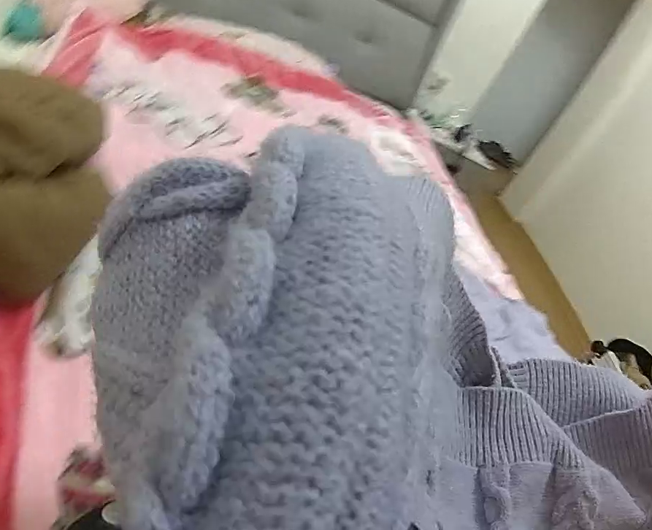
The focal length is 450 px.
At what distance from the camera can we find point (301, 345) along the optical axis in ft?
0.228

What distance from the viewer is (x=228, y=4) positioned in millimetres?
1418

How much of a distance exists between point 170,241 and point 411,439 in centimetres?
6.1

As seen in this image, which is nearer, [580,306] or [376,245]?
[376,245]

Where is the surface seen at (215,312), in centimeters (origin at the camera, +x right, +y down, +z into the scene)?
(-1.8, 0.8, 7.1)

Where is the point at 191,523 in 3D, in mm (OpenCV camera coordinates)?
(-19, 38, 56)

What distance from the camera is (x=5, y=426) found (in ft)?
0.994

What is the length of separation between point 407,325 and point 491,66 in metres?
2.415

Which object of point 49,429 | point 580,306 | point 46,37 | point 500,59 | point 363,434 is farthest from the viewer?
point 580,306

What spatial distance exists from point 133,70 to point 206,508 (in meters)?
1.118

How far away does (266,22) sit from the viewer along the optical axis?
59.01 inches

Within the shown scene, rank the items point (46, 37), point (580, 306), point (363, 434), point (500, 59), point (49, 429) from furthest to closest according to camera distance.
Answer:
point (580, 306) → point (500, 59) → point (46, 37) → point (49, 429) → point (363, 434)

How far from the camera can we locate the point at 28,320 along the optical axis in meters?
0.391

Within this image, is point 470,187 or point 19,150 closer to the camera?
point 19,150

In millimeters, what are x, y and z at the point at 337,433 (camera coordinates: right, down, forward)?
(2, 25, 63)

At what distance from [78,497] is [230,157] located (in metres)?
0.662

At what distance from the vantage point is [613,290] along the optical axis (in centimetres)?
219.3

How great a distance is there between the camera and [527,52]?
311.6 centimetres

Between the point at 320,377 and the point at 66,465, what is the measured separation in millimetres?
360

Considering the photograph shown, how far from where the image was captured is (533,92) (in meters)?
3.290

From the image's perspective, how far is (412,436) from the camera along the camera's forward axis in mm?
70

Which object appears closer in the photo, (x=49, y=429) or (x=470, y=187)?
(x=49, y=429)
